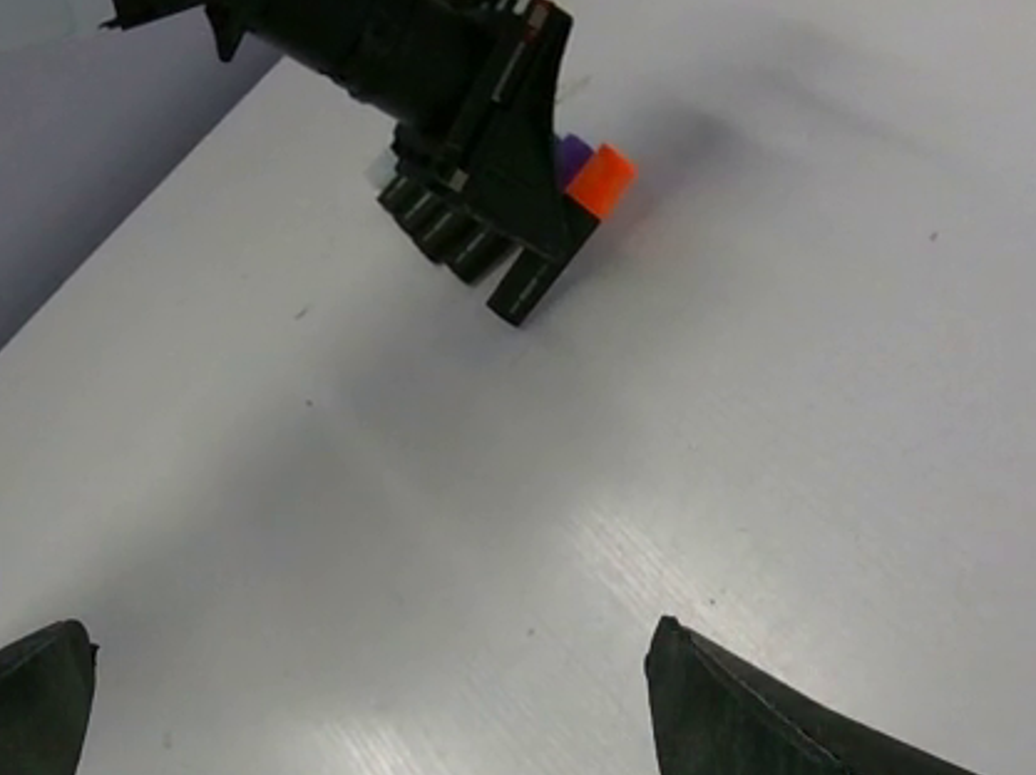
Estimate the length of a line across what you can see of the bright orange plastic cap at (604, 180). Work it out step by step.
Real span ≈ 3.2 cm
Opposite edges: (584, 205), (624, 157)
Span in the image = √((624 − 584)² + (205 − 157)²) = 62 px
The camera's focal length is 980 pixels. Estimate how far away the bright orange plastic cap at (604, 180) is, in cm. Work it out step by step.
Depth = focal length × real span / span in the image = 980 × 3.2 / 62 = 50.6 cm
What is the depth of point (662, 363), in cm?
50.5
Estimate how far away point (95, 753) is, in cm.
58.2
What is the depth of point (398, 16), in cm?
41.8
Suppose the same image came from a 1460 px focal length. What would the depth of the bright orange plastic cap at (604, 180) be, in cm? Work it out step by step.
Depth = focal length × real span / span in the image = 1460 × 3.2 / 62 = 75.4 cm
